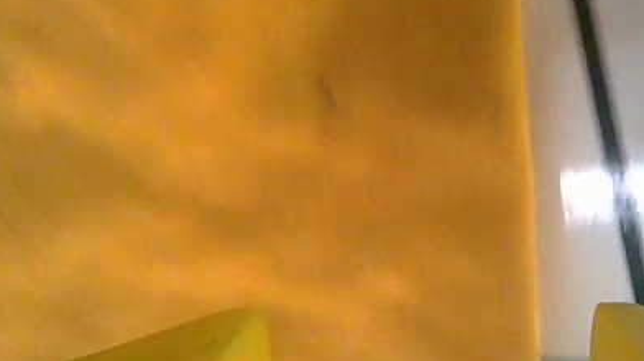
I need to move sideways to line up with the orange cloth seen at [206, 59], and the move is 4.8 centimetres left.
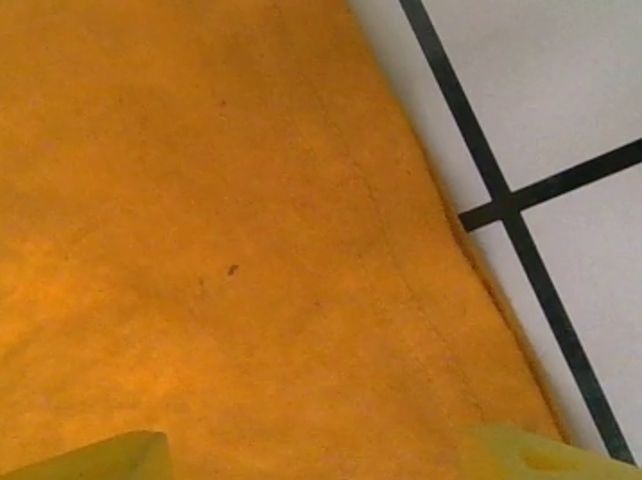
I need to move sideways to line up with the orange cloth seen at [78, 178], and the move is 5.8 centimetres left.
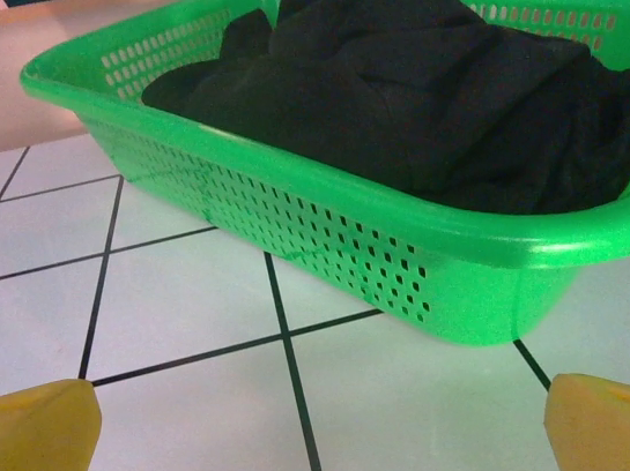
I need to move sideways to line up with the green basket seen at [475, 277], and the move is 5.2 centimetres right.
